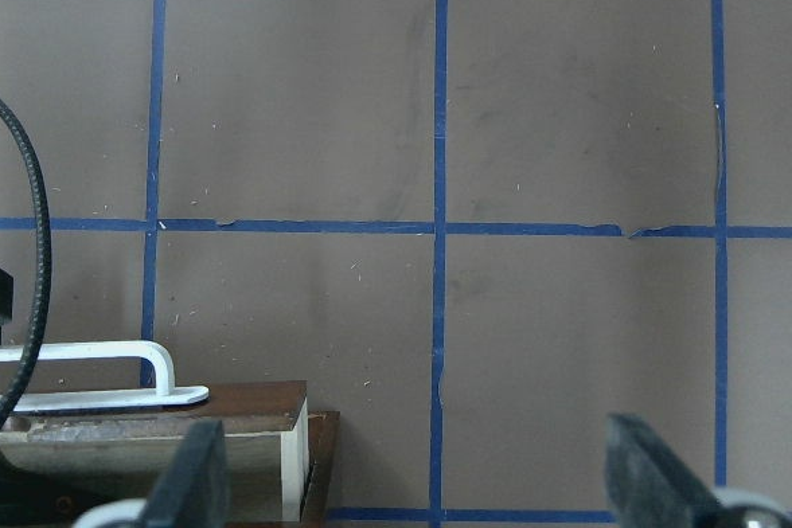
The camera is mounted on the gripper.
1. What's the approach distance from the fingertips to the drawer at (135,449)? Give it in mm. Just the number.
181
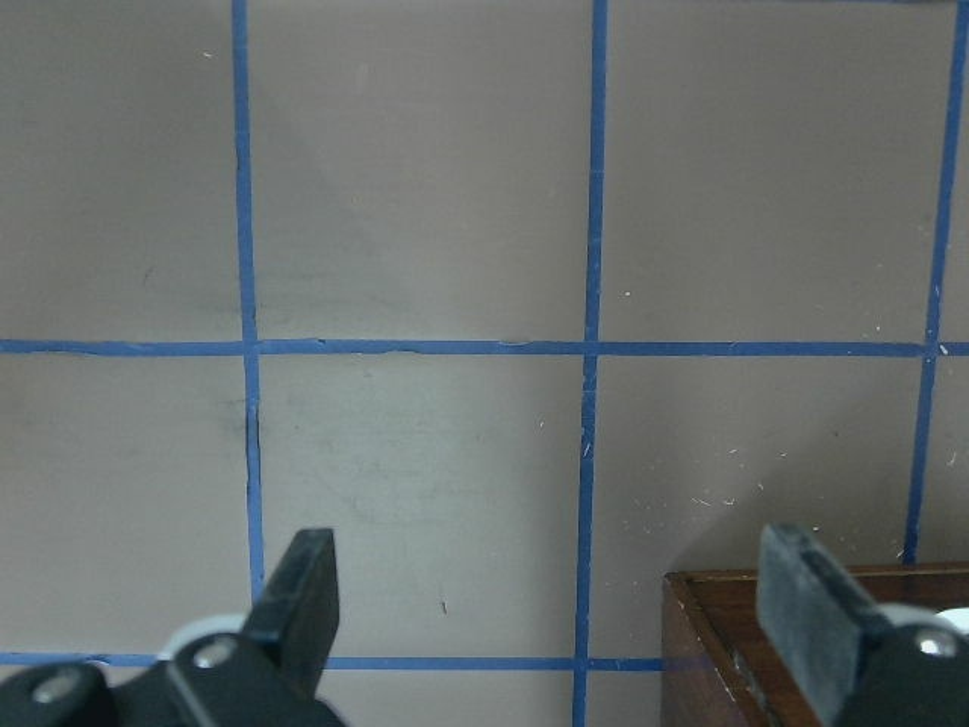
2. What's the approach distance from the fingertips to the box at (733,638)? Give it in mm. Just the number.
241
